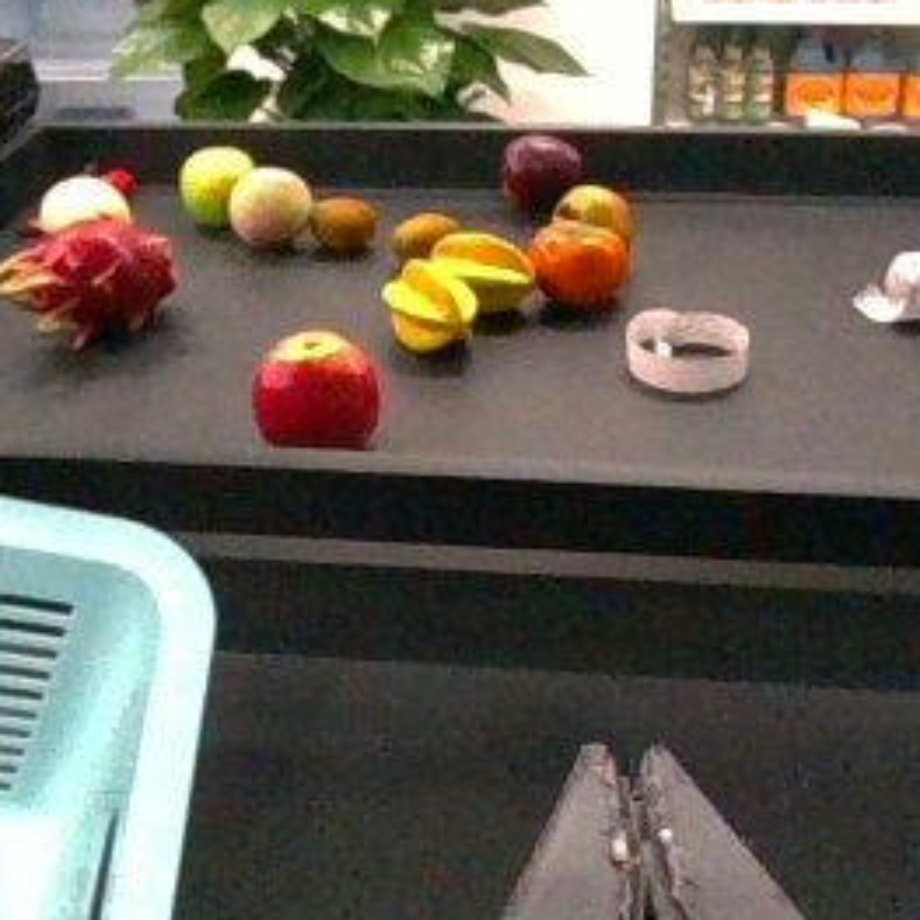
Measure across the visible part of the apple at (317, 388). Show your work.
Physical span ≈ 8.9 cm
Endpoints: (253, 388), (379, 388)
Apparent span = 379 - 253 = 126 px
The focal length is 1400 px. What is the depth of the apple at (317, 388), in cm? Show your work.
Depth = focal length × physical span / apparent span = 1400 × 8.9 / 126 = 98.9 cm
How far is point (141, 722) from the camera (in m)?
0.451
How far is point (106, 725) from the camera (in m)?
0.513
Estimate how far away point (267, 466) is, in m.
0.854
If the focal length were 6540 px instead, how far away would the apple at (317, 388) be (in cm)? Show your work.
Depth = focal length × physical span / apparent span = 6540 × 8.9 / 126 = 462.0 cm
